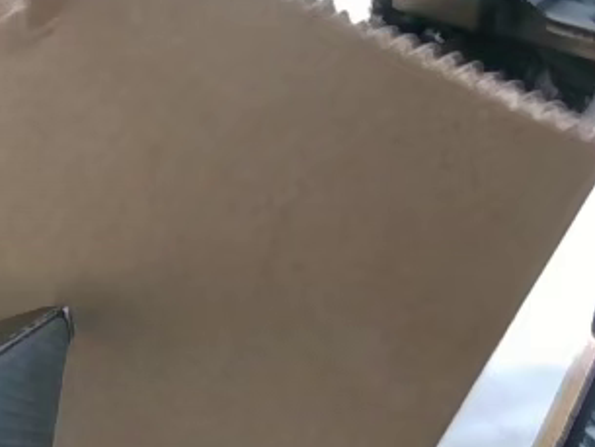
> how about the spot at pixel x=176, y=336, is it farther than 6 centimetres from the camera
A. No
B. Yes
B
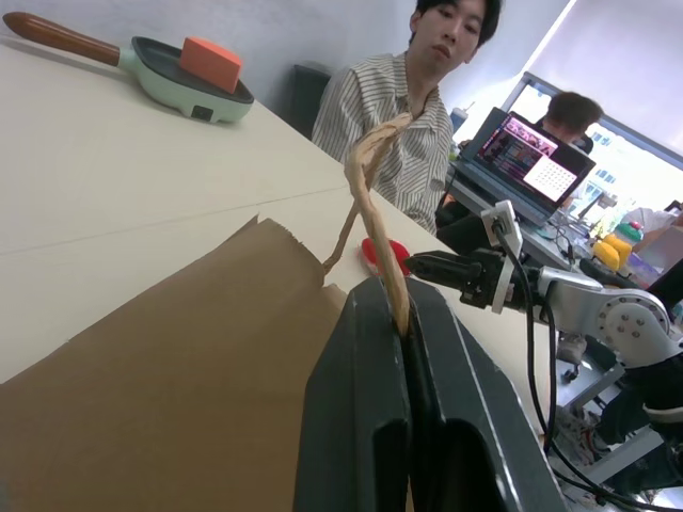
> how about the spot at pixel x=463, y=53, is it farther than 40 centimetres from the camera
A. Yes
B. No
A
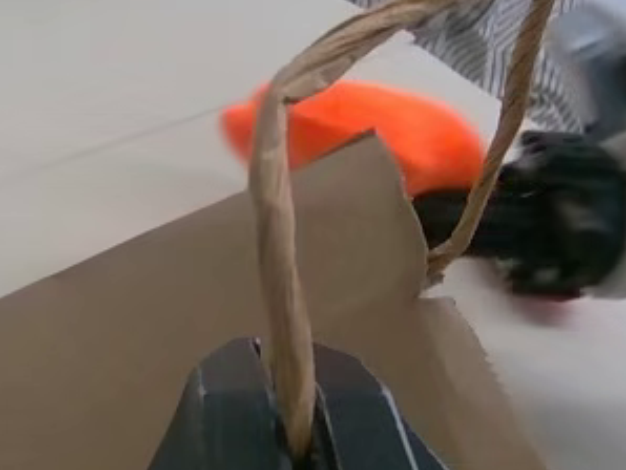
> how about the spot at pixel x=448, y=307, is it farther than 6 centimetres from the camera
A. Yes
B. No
A
